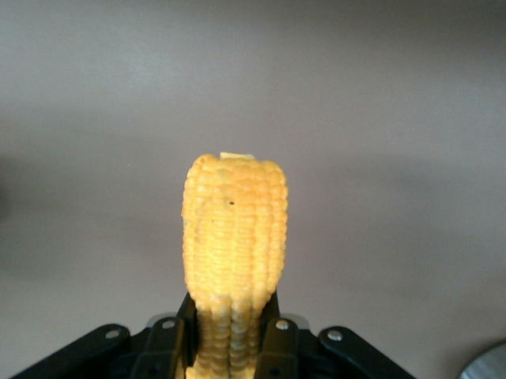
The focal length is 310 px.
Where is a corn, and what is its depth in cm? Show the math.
Location: (234, 197)
Opposite edges: (183, 264), (282, 267)
Apparent size = sqrt((282 - 183)^2 + (267 - 264)^2) = 99 px
True size ≈ 4.1 cm
Depth = focal length * true size / apparent size = 310 * 4.1 / 99 = 12.8 cm
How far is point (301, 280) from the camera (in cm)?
45.8
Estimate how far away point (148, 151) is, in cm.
42.8
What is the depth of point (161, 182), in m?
0.44
